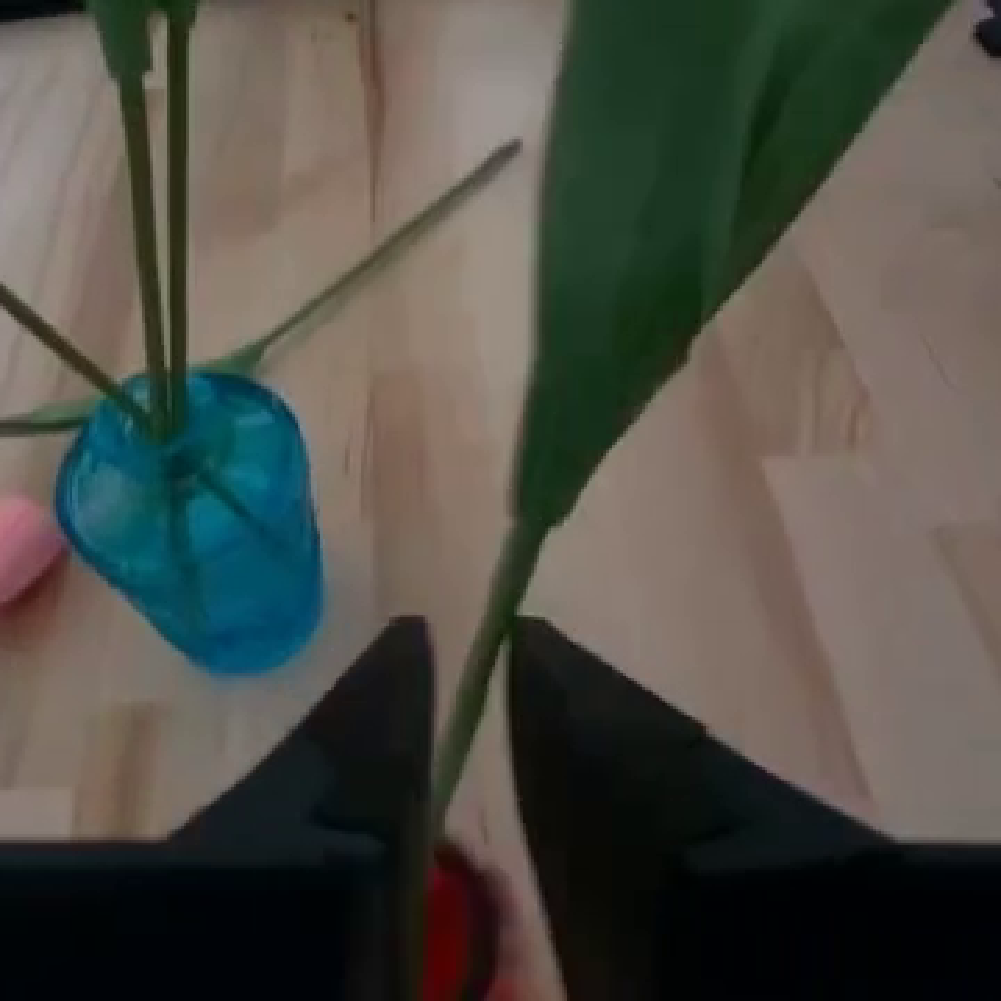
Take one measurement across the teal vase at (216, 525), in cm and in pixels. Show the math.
True span ≈ 6.7 cm
Opposite edges: (73, 547), (312, 511)
Apparent span = √((312 - 73)² + (547 - 511)²) = 242 px
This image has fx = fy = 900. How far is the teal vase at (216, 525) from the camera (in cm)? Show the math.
Distance = focal length × true span / apparent span = 900 × 6.7 / 242 = 24.9 cm
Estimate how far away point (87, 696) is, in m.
0.299
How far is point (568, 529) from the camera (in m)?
0.316
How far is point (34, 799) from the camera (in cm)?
28.0
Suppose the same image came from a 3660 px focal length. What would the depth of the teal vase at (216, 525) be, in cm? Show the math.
Distance = focal length × true span / apparent span = 3660 × 6.7 / 242 = 101.3 cm
